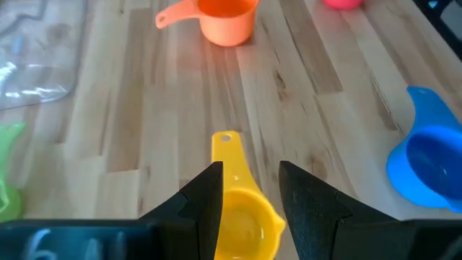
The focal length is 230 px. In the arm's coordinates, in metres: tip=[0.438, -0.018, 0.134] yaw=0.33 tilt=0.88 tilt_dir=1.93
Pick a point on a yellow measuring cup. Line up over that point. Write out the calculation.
Yellow measuring cup: at (253, 224)
Going straight down, the gripper lands at: (248, 223)
Gap right in the image ≈ 0.005 m
Gap up in the image ≈ -0.002 m
Image right, in the arm's axes = (cos(yaw), sin(yaw)) = (cos(0.33), sin(0.33)) = (0.946, 0.324)
Image up, in the arm's axes = (-sin(yaw), cos(yaw)) = (-0.324, 0.946)
Move = gap right × image right + gap up × image up = 0.005 × (0.946, 0.324) + (-0.002) × (-0.324, 0.946) = (0.005, 0.000) m
Goal = tip + move = (0.438, -0.018) + (0.005, 0.000) = (0.443, -0.018) m
Length of the move = √(0.005² + 0.000²) = 0.005 m
Lined up to begin with (within 0.02 m)? 0.005 < 0.02, so yes
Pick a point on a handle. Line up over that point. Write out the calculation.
Handle: at (170, 15)
Going straight down, the gripper lands at: (248, 223)
Gap right in the image ≈ -0.097 m
Gap up in the image ≈ 0.259 m
Image right, in the arm's axes = (cos(yaw), sin(yaw)) = (cos(0.33), sin(0.33)) = (0.946, 0.324)
Image up, in the arm's axes = (-sin(yaw), cos(yaw)) = (-0.324, 0.946)
Move = gap right × image right + gap up × image up = -0.097 × (0.946, 0.324) + 0.259 × (-0.324, 0.946) = (-0.176, 0.214) m
Goal = tip + move = (0.438, -0.018) + (-0.176, 0.214) = (0.262, 0.196) m
Length of the move = √((-0.176)² + 0.214²) = 0.277 m
Lined up to begin with (within 0.02 m)? 0.277 ≥ 0.02, so no
